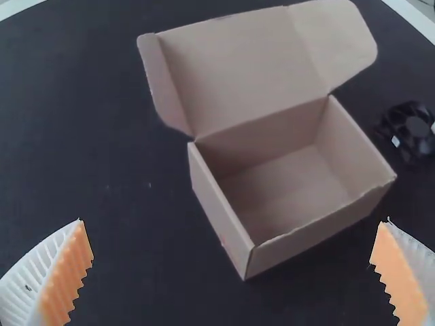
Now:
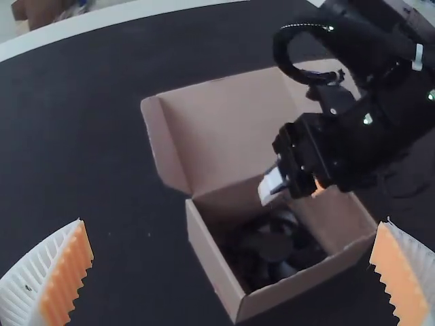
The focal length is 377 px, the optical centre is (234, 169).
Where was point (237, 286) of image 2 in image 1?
[246, 237]
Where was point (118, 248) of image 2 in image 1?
[117, 200]
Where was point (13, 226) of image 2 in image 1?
[7, 185]
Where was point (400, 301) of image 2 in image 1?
on the gripper
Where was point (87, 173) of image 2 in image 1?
[84, 124]
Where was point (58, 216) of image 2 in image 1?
[53, 170]
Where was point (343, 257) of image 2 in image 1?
[360, 205]
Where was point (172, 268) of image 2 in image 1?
[175, 220]
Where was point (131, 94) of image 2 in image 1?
[131, 42]
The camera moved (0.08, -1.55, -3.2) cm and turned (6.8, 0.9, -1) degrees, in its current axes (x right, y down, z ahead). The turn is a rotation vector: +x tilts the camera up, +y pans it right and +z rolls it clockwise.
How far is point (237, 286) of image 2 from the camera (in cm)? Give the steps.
In image 1: (246, 237)
Lens distortion: too large to triangulate
Depth ≈ 33.0 cm
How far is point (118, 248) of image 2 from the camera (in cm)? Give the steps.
In image 1: (117, 200)
Lens distortion: too large to triangulate
Depth ≈ 44.1 cm
